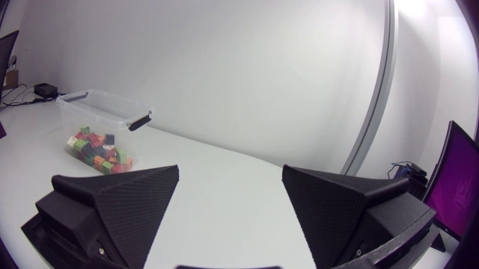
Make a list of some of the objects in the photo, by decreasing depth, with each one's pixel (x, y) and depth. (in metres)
- colored cube: [117, 168]; 0.347 m
- colored cube: [121, 155]; 0.346 m
- colored cube: [106, 166]; 0.338 m
- colored cube: [98, 161]; 0.336 m
- colored cube: [92, 137]; 0.311 m
- colored cube: [109, 138]; 0.306 m
- clear plastic bin: [99, 127]; 0.296 m

